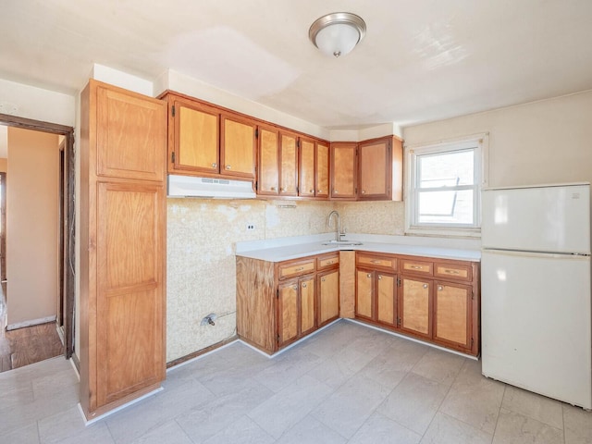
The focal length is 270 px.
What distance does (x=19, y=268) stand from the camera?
3426 millimetres

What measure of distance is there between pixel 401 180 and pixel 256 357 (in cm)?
276

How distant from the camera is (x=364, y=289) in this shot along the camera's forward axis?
132 inches

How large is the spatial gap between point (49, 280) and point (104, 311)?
258 centimetres

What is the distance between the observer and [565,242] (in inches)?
78.8

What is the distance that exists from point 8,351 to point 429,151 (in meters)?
5.16

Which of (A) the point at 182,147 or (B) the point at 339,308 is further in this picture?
(B) the point at 339,308

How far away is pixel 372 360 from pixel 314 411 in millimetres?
895

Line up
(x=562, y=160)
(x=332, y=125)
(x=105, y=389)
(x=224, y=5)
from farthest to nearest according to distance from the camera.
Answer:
(x=332, y=125) > (x=562, y=160) > (x=105, y=389) > (x=224, y=5)

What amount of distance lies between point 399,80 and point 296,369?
2691 millimetres

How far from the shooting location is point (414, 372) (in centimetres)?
242

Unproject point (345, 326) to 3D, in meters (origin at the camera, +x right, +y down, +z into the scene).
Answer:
(0.61, 1.29, 3.34)

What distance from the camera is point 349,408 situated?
197cm

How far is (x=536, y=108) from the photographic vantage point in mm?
2756

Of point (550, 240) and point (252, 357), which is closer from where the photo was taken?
point (550, 240)

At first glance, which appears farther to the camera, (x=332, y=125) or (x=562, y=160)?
(x=332, y=125)

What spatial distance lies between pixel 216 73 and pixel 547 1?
2.13 meters

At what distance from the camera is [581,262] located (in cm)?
195

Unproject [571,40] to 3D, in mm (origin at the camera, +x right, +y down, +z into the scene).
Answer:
(1805, -1192, 1788)

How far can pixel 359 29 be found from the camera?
1.63 meters

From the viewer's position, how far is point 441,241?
11.0ft

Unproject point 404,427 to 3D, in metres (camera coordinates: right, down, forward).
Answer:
(0.71, 1.35, 1.79)

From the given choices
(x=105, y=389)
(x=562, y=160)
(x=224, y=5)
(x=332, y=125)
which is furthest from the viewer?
(x=332, y=125)
